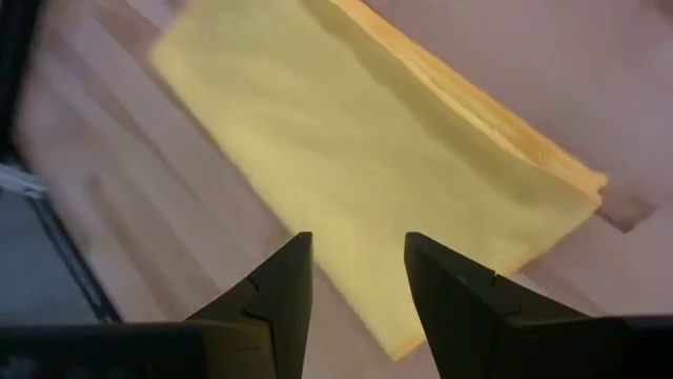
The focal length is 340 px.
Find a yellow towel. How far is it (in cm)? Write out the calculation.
Location: (380, 153)
Edges: (270, 206), (443, 65)
Size in the image = sqrt((443 - 270)**2 + (206 - 65)**2) = 223 px
Real size ~ 14.9 cm
Distance from the camera = focal length * real size / size in the image = 340 * 14.9 / 223 = 22.7 cm
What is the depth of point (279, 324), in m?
0.060
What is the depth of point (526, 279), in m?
0.173
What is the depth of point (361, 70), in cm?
21.3
